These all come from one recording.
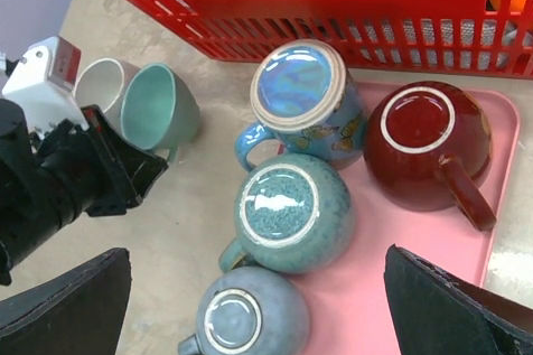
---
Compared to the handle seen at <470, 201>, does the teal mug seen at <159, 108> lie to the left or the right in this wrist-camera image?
Left.
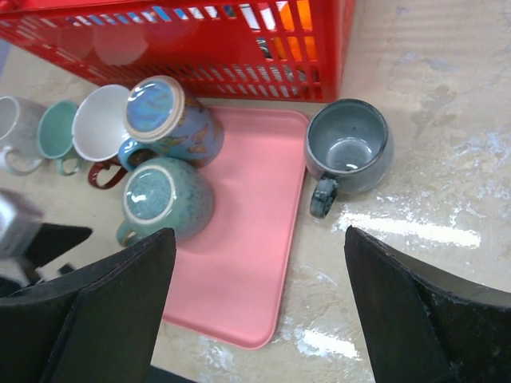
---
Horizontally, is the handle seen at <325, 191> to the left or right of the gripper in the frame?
Right.
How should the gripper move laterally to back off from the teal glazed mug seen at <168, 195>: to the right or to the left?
Right.
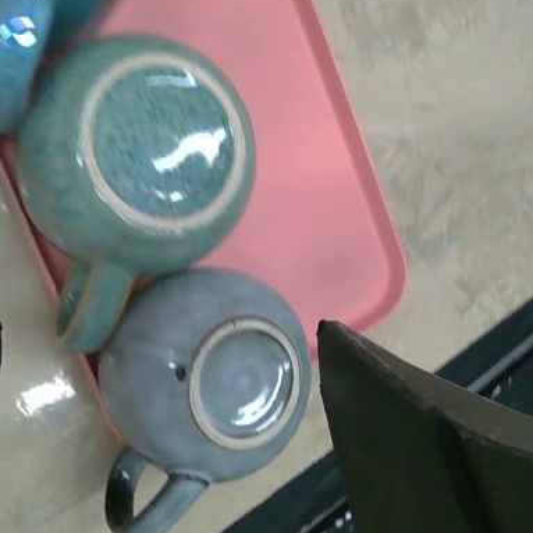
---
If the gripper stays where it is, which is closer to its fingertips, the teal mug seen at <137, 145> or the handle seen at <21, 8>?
The teal mug.
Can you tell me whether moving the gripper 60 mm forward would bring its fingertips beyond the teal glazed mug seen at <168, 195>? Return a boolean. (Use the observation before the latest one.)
False
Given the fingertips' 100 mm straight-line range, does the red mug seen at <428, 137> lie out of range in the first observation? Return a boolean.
True
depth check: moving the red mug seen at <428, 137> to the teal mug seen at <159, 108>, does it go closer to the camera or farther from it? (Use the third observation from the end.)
Farther.
